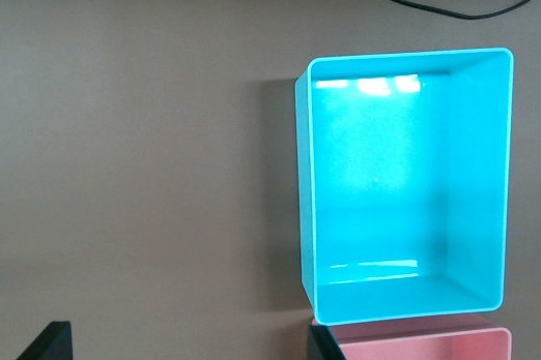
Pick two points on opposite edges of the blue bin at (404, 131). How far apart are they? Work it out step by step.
Actual size: about 31.9 cm
Edge pixels: (403, 53), (412, 315)
Size in pixels = sqrt((412 - 403)^2 + (315 - 53)^2) = 262 px
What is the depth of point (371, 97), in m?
0.552
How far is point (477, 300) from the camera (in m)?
0.518
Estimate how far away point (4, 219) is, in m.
0.548
